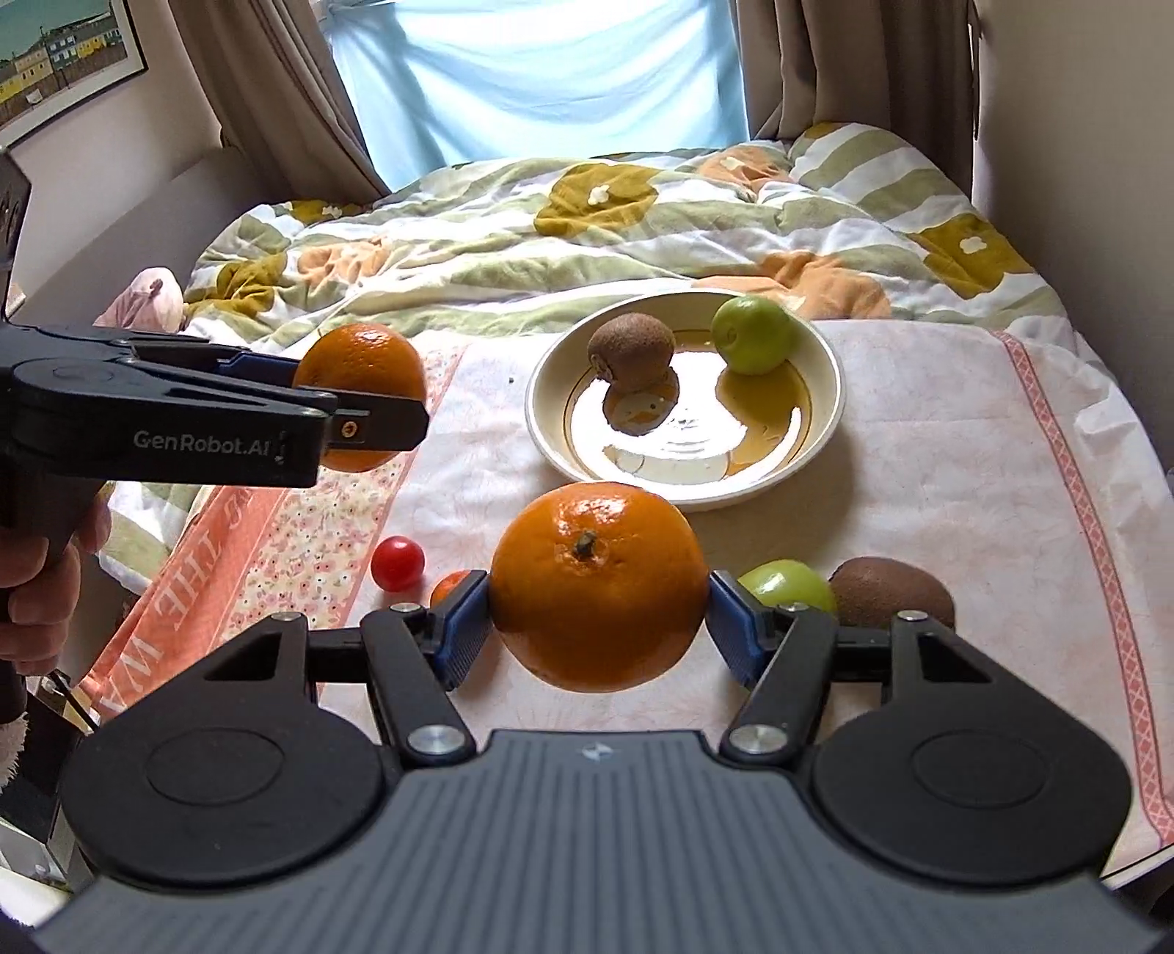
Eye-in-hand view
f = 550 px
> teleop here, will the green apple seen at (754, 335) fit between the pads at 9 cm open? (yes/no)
Yes
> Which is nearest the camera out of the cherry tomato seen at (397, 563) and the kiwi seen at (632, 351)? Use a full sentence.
Of the cherry tomato seen at (397, 563) and the kiwi seen at (632, 351), the lower depth value goes to the cherry tomato.
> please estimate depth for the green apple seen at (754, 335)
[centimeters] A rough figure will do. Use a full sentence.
Measured from the camera, the green apple seen at (754, 335) is 34 cm away.
